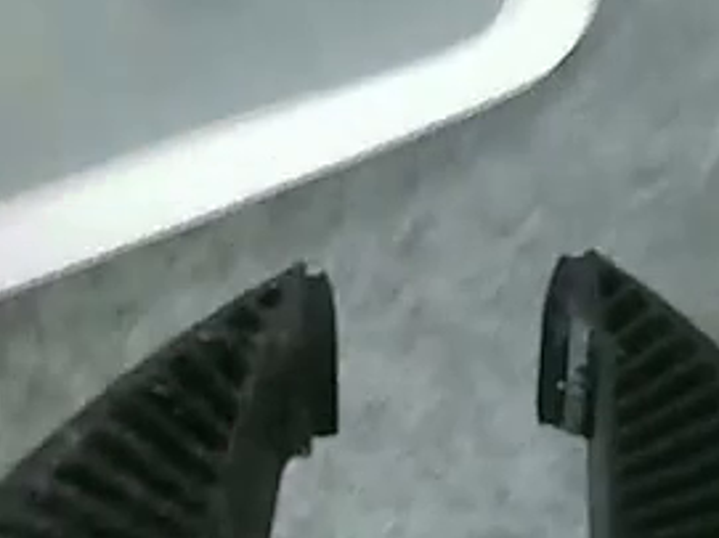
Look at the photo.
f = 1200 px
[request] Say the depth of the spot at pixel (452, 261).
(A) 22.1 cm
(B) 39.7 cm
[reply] A
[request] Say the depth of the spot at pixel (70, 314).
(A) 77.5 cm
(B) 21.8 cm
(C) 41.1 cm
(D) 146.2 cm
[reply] B
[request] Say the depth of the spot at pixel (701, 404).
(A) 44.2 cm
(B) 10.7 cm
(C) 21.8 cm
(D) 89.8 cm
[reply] B
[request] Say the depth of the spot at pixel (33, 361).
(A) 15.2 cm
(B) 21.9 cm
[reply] B
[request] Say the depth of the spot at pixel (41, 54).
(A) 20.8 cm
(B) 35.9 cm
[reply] A
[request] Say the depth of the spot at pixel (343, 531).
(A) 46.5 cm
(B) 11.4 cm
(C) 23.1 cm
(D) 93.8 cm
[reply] C
